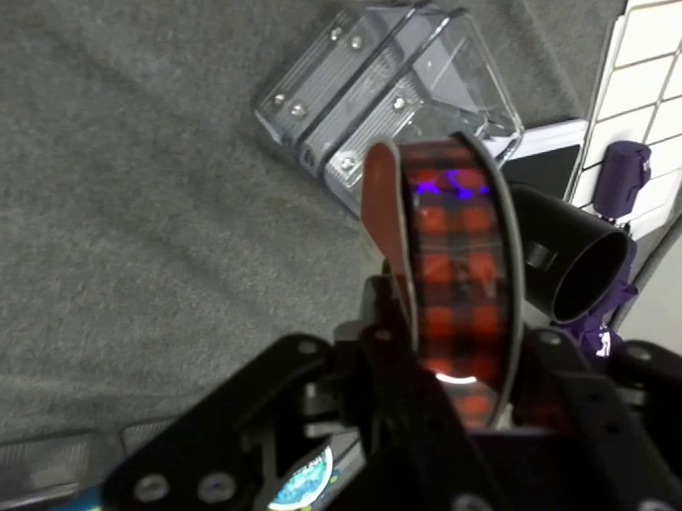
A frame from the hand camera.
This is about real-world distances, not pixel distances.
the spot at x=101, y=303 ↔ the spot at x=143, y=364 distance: 6.2 cm
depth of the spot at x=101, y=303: 31.8 cm
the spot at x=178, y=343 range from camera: 36.6 cm
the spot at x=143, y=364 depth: 35.9 cm
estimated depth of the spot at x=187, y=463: 8.4 cm
